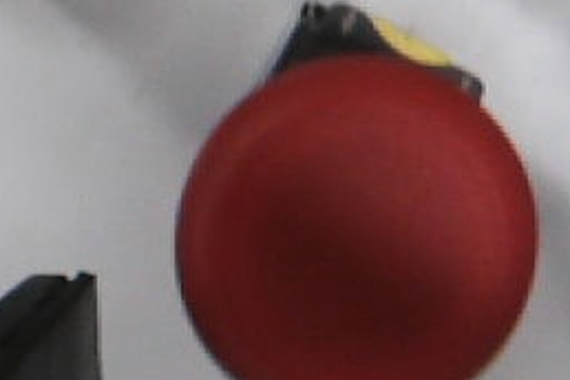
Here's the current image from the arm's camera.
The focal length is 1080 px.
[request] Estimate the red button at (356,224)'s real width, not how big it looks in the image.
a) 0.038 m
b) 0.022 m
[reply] a)
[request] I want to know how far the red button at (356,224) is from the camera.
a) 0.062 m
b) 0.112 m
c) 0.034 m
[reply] b)
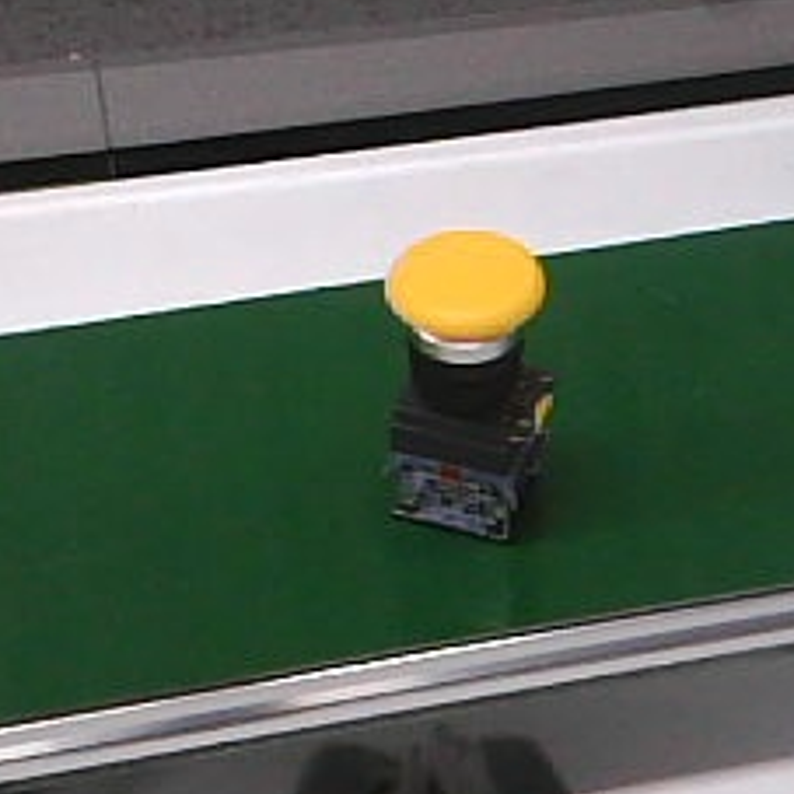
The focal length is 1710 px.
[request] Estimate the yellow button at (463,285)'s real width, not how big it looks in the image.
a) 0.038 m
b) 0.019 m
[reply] a)
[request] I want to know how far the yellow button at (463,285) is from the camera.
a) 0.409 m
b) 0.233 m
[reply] a)
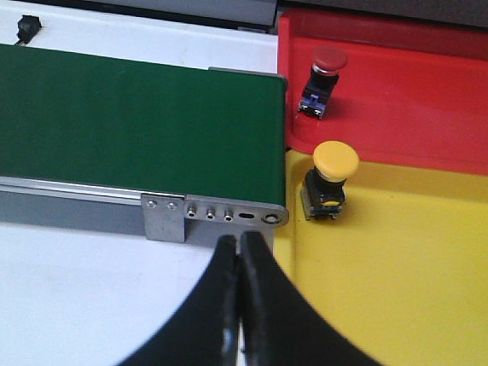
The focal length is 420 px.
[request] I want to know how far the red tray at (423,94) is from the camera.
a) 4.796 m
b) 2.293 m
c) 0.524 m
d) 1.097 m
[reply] c)
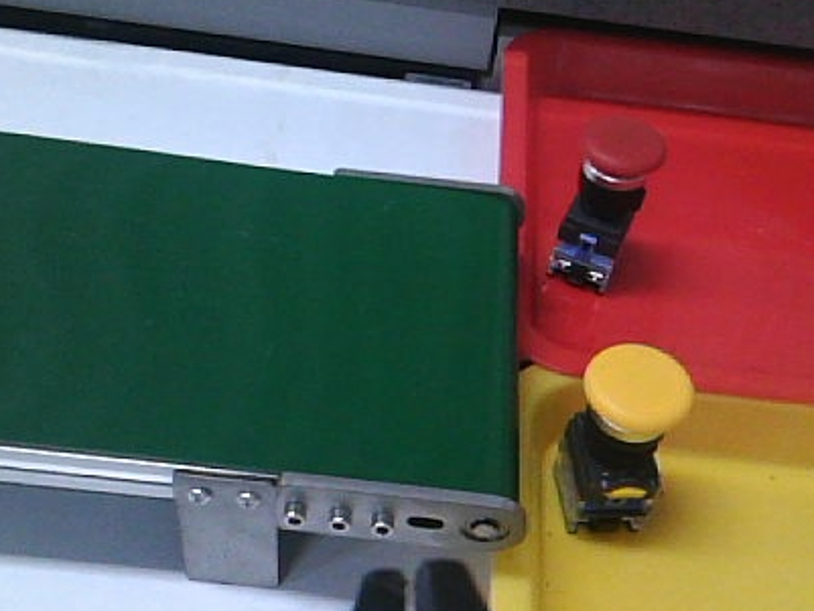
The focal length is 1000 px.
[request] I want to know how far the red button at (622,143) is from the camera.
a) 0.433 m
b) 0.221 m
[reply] a)
